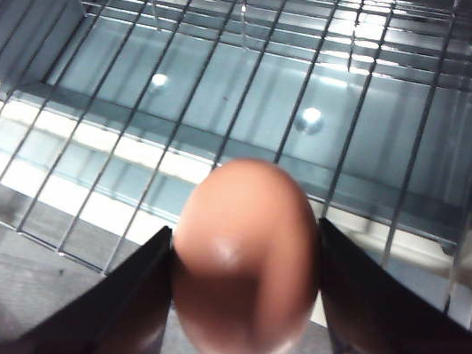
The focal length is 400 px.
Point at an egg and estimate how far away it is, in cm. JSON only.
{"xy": [245, 279], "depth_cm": 9.4}
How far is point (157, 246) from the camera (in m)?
0.104
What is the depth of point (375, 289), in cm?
8.2
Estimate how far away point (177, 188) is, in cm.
20.8
